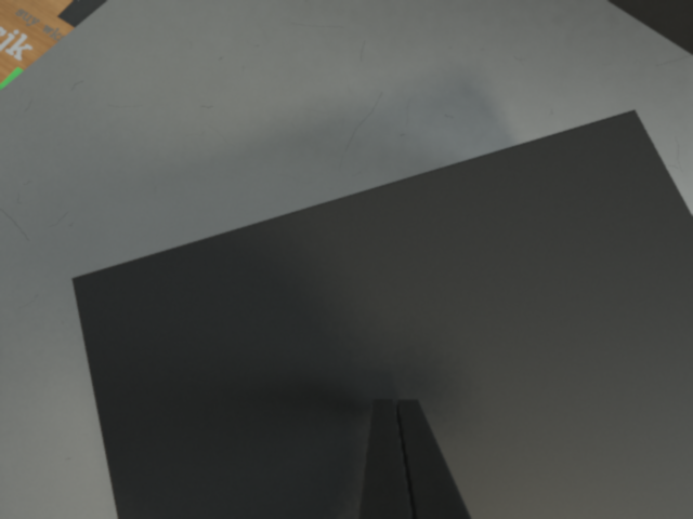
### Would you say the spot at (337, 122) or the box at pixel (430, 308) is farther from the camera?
spot at (337, 122)

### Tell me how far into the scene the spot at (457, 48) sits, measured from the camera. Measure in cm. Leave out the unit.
27.7

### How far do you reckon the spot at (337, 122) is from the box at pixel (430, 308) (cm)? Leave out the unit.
14.3

